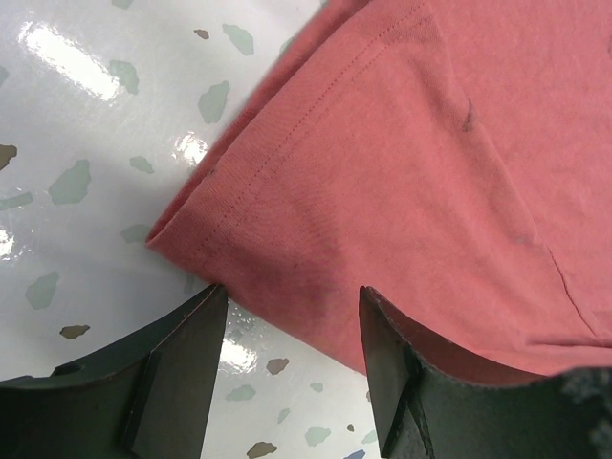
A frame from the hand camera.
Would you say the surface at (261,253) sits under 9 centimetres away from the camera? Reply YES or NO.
NO

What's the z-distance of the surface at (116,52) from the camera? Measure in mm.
About 122 millimetres.

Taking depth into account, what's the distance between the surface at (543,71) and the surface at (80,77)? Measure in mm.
Roughly 241 millimetres.

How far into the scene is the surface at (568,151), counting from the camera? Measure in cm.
Looks like 25 centimetres.

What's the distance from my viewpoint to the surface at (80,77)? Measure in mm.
I'd say 119 millimetres.

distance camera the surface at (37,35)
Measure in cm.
I'd say 11 centimetres.

